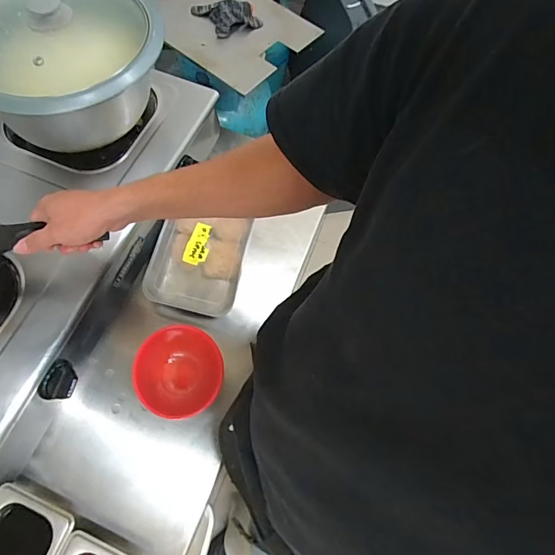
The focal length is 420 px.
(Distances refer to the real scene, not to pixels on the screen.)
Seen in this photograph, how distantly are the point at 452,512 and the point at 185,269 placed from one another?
1.800 ft

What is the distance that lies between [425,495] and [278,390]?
0.151 metres

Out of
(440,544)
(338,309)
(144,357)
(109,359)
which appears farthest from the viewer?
(109,359)

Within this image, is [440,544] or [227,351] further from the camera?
[227,351]

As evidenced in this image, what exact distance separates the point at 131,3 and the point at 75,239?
1.334 feet

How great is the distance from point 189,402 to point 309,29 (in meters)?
0.780

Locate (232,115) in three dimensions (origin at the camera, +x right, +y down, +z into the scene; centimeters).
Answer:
(-11.1, -38.6, 94.9)

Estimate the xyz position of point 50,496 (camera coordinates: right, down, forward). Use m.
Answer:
(-0.318, 0.302, 0.579)

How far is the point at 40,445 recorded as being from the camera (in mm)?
588

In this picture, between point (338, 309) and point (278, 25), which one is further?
point (278, 25)

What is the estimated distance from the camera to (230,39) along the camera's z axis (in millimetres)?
802

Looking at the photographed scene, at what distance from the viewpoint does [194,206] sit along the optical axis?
0.455 metres

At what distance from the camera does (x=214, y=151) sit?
841mm

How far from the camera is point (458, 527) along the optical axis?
22.1cm

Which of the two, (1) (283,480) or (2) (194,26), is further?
(2) (194,26)

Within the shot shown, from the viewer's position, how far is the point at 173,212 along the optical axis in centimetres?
45.8

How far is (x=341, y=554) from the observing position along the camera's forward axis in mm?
294

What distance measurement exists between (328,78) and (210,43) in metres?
0.612

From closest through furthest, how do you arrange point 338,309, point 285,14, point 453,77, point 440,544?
point 453,77
point 440,544
point 338,309
point 285,14

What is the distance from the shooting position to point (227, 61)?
0.779 m

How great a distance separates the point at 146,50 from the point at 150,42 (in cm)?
1.6

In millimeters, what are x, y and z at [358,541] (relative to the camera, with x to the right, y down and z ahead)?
(46, 157, 279)

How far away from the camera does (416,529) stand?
242 mm
